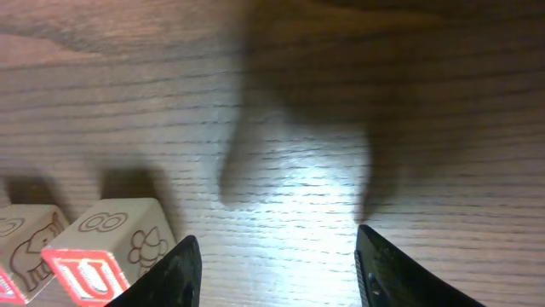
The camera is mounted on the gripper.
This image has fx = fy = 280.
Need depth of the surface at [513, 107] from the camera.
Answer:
76 millimeters
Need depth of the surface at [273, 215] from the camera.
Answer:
108 millimeters
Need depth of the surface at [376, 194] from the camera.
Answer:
96 millimeters
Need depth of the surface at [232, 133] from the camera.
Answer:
96 millimeters
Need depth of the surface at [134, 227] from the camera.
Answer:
103 millimeters
